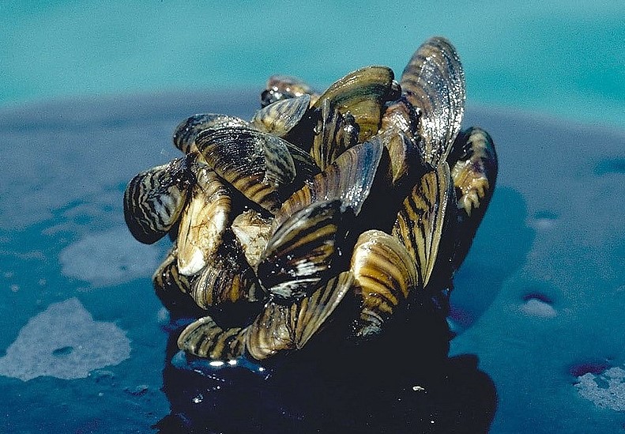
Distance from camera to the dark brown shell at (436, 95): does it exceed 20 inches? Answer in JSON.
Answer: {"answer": false}
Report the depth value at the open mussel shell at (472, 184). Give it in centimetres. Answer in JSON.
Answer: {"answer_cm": 19.7}
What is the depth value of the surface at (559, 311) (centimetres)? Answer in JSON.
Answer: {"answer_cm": 20.9}
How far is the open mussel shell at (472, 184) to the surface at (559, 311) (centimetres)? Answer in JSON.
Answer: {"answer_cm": 3.1}
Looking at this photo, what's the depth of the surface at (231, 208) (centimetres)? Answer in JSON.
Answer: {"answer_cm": 18.8}
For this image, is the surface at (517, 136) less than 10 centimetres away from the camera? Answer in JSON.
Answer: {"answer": false}
